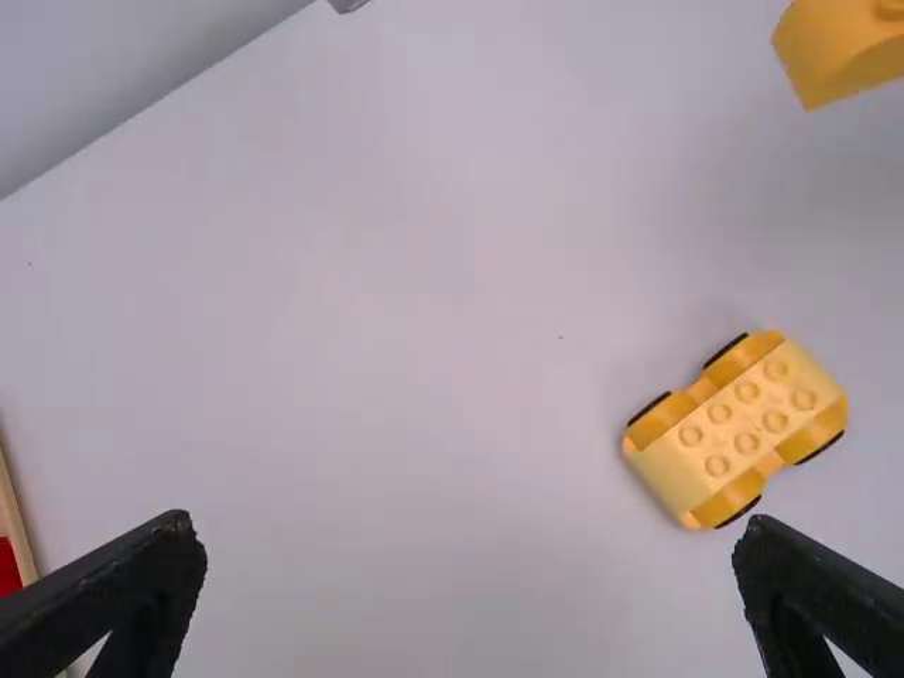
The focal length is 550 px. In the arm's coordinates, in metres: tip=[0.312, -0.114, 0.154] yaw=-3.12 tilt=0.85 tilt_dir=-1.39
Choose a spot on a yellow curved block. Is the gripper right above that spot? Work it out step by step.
Yellow curved block: at (839, 48)
Where the gripper would land: (538, 557)
Gap right in the picture ≈ 0.102 m
Gap up in the picture ≈ 0.132 m
Picture right, in the arm's axes = (cos(yaw), sin(yaw)) = (cos(-3.12), sin(-3.12)) = (-1.000, -0.022)
Picture up, in the arm's axes = (-sin(yaw), cos(yaw)) = (0.022, -1.000)
Move = gap right · picture right + gap up · picture up = 0.102 · (-1.000, -0.022) + 0.132 · (0.022, -1.000) = (-0.099, -0.134) m
Goal = tip + move = (0.312, -0.114) + (-0.099, -0.134) = (0.213, -0.248) m
Distance to move = √((-0.099)² + (-0.134)²) = 0.167 m
Lined up (within 0.02 m)? 0.167 ≥ 0.02, so no
